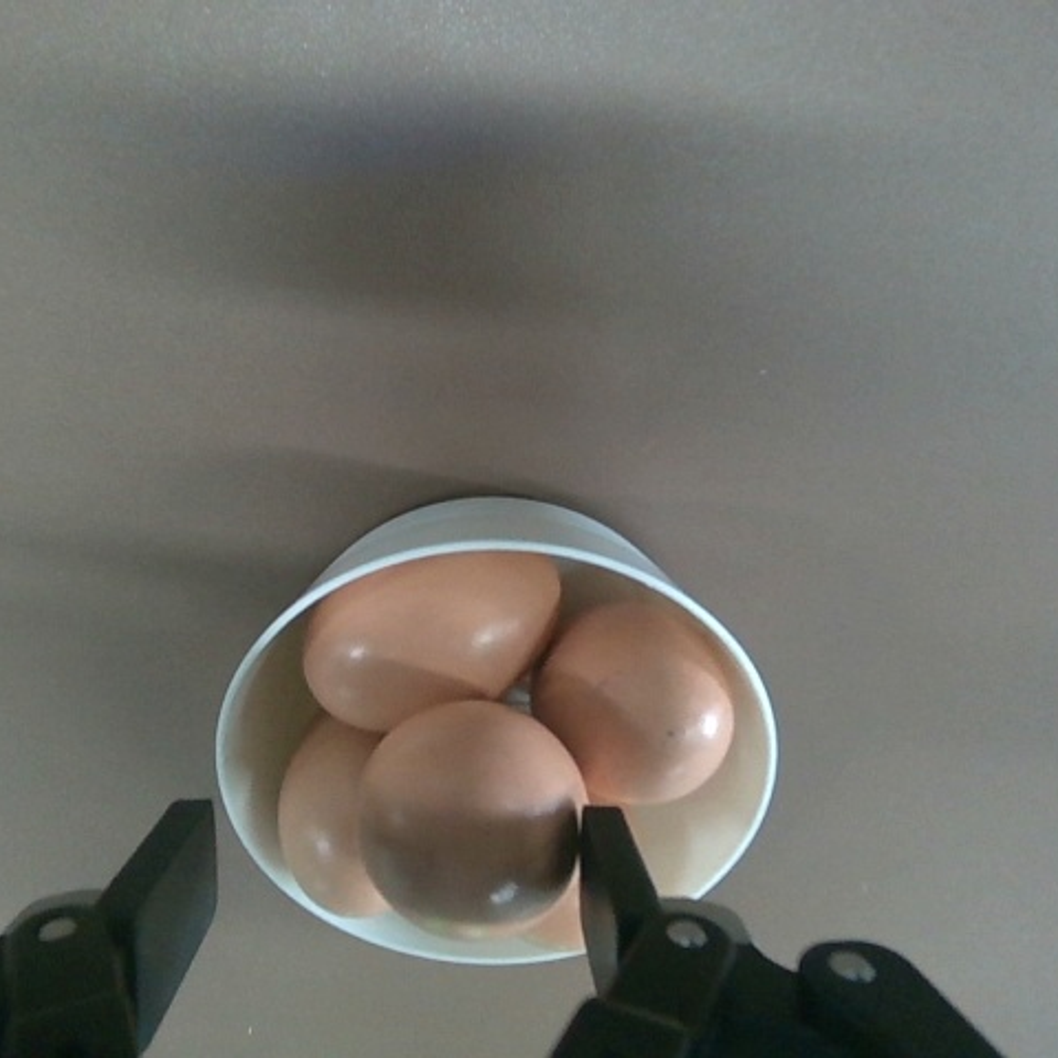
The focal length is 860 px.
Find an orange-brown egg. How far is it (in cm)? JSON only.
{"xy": [470, 792], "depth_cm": 14.4}
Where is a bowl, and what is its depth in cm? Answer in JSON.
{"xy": [697, 836], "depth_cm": 19.5}
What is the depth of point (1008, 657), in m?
0.218
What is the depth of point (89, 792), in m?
0.243
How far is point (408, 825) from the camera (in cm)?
14.5
